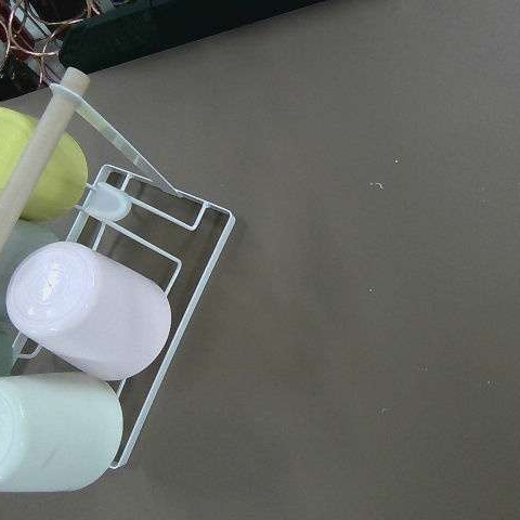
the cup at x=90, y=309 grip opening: 2.5 inches
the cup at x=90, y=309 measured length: 4.0 inches
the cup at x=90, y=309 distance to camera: 10.9 inches
